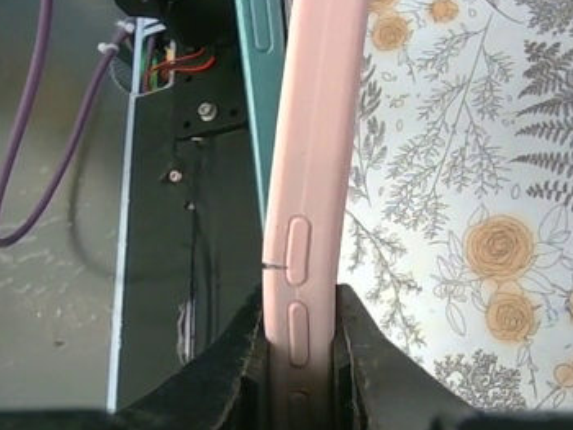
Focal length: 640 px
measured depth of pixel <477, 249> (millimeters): 378
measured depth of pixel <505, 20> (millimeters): 416
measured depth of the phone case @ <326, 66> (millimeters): 98
